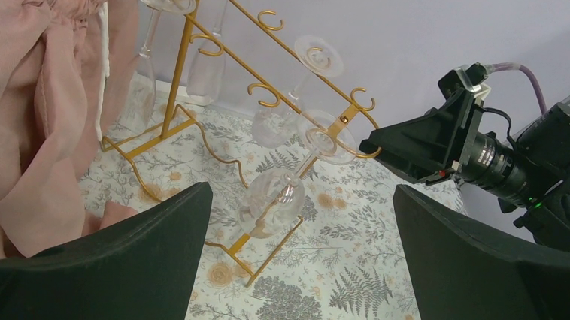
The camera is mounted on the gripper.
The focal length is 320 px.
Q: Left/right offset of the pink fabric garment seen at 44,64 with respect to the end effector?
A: 138 millimeters left
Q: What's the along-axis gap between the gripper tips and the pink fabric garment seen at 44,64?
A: 62 millimeters
